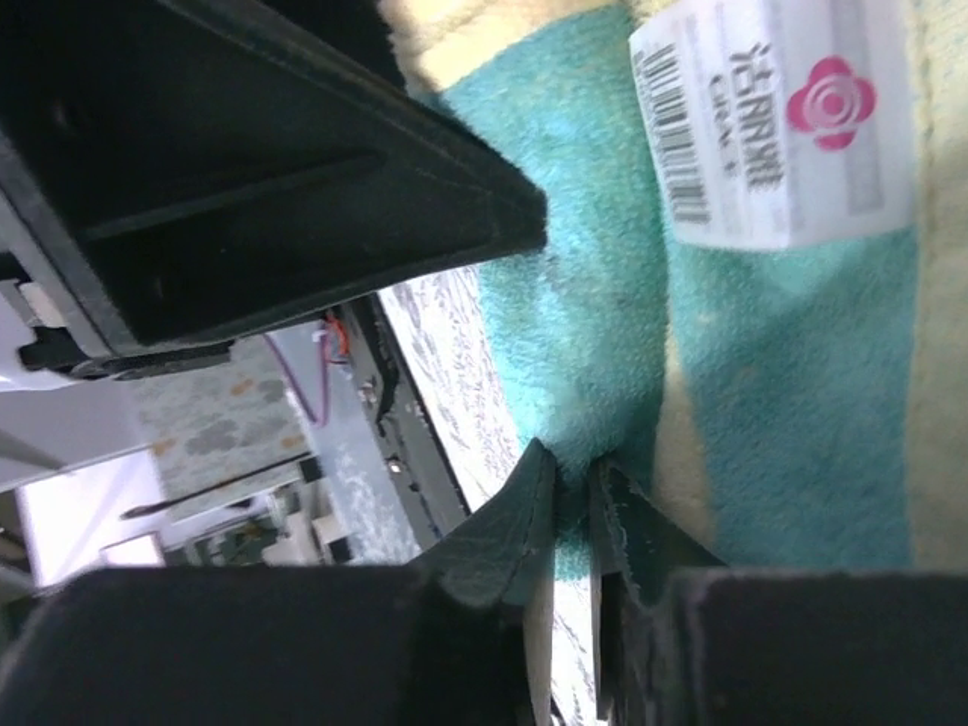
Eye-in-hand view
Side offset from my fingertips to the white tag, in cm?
2.5cm right
